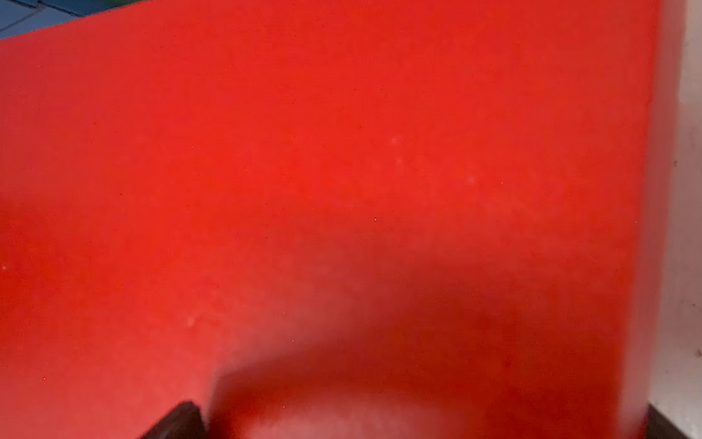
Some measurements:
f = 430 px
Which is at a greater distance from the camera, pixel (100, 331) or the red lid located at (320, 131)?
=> Pixel (100, 331)
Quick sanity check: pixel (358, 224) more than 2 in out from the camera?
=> Yes
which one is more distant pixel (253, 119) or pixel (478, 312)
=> Pixel (253, 119)
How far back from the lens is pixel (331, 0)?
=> About 3.6 in
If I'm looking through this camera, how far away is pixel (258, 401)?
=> About 4.1 in
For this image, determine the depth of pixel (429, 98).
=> About 3.0 in
